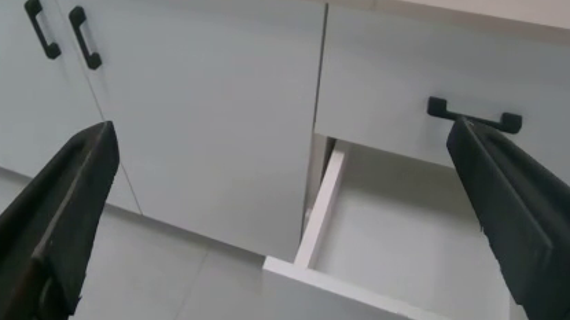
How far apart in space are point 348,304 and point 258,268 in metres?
0.578

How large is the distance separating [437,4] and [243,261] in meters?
0.782

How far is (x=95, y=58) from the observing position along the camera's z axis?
2.133ft

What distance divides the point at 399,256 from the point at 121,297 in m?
0.639

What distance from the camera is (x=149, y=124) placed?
29.72 inches

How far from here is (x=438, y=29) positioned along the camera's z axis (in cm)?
47.4

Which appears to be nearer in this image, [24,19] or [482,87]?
[482,87]

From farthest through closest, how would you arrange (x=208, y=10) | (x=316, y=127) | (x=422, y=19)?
1. (x=316, y=127)
2. (x=208, y=10)
3. (x=422, y=19)

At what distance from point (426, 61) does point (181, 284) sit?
769 millimetres

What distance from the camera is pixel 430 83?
530mm

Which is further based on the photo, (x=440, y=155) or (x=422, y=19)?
(x=440, y=155)

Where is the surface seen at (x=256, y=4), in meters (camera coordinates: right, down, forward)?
(-0.035, -0.176, 0.514)

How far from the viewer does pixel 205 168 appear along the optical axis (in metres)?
0.802

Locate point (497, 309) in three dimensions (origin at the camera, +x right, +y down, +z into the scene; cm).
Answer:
(30.0, 21.3, 67.9)

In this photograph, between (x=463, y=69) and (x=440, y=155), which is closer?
(x=463, y=69)

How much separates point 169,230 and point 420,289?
64.5 centimetres

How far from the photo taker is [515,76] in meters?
0.492

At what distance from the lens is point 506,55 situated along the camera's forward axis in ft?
1.560

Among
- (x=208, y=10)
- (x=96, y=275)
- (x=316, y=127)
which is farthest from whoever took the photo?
(x=96, y=275)

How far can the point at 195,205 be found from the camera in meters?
0.915

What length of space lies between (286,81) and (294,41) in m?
0.065

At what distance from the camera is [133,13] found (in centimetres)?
57.7

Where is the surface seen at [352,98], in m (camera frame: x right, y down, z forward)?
(0.081, -0.078, 0.581)
